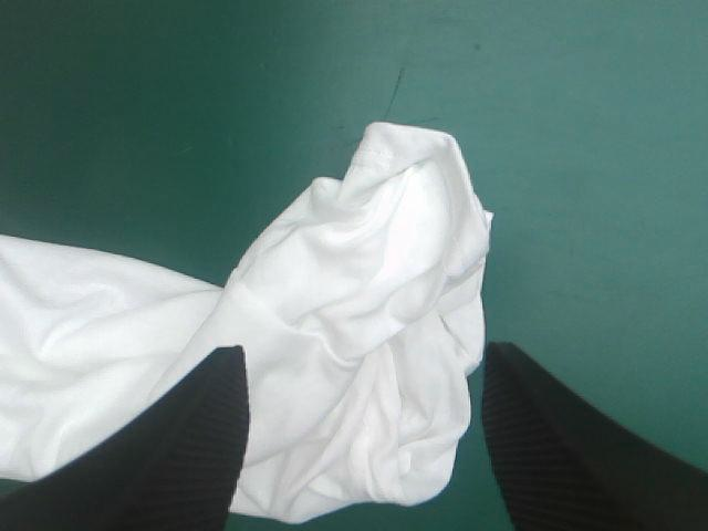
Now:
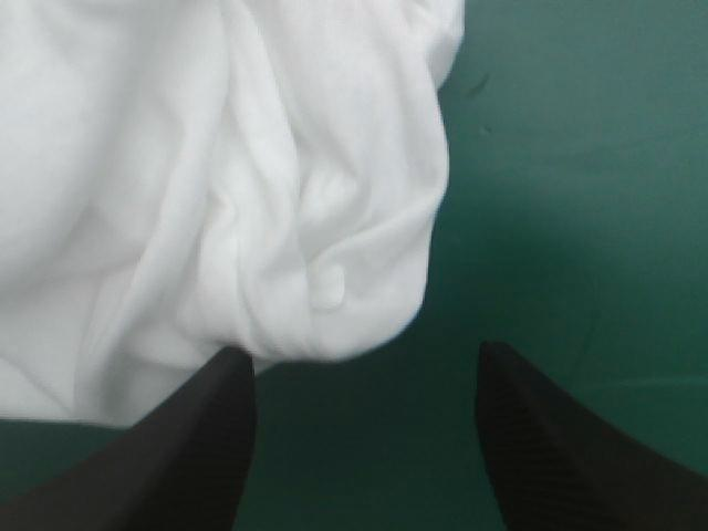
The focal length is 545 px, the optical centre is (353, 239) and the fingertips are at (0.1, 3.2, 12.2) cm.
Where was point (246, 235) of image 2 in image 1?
[373, 438]
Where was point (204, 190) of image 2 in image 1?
[359, 420]
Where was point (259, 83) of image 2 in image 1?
[389, 375]
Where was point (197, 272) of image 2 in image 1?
[349, 454]
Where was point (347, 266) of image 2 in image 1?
[413, 453]
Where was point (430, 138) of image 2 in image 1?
[462, 403]
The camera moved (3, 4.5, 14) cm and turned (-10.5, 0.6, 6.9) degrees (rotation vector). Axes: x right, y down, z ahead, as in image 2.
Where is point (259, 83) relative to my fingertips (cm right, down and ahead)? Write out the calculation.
Same point in image 1: (389, 375)
Lens distortion: small
Without the rotation = (389, 375) rotated by (10.5, -0.6, -6.9) degrees = (392, 268)
Shift in y = 268 - 83 = 185 px
Pixels from centre = 268 - 239 = 29 px
Depth = (focal length * move down - pixels from centre * move ahead) / shift = (545 * 4.5 - 29 * 14) / 185 = (2452.5 - 406) / 185 = 2046.5 / 185 = 11.1 cm
Right of the camera = (x - centre x) * depth / focal length = (259 - 353) * 11.1 / 545 = -1.9 cm
Down from the camera = (y - centre y) * depth / focal length = (83 - 239) * 11.1 / 545 = -3.2 cm
Offset = (right, down, depth) - fingertips = (-1.9, -3.2, 11.1) - (0.1, 3.2, 12.2) = (-2.0, -6.4, -1.1) cm
If I closed now, would that point be between the fingertips? no
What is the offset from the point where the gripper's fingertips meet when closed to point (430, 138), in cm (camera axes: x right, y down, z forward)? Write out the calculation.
Same point in image 1: (462, 403)
Lens distortion: small
Without the rotation = (462, 403) rotated by (10.5, -0.6, -6.9) degrees = (465, 285)
Shift in y = 285 - 138 = 147 px
Pixels from centre = 285 - 239 = 46 px
Depth = (focal length * move down - pixels from centre * move ahead) / shift = (545 * 4.5 - 46 * 14) / 147 = (2452.5 - 644) / 147 = 1808.5 / 147 = 12.3 cm
Right of the camera = (x - centre x) * depth / focal length = (430 - 353) * 12.3 / 545 = 1.7 cm
Down from the camera = (y - centre y) * depth / focal length = (138 - 239) * 12.3 / 545 = -2.3 cm
Offset = (right, down, depth) - fingertips = (1.7, -2.3, 12.3) - (0.1, 3.2, 12.2) = (1.6, -5.5, 0.1) cm
If I closed now, would that point be between the fingertips? no
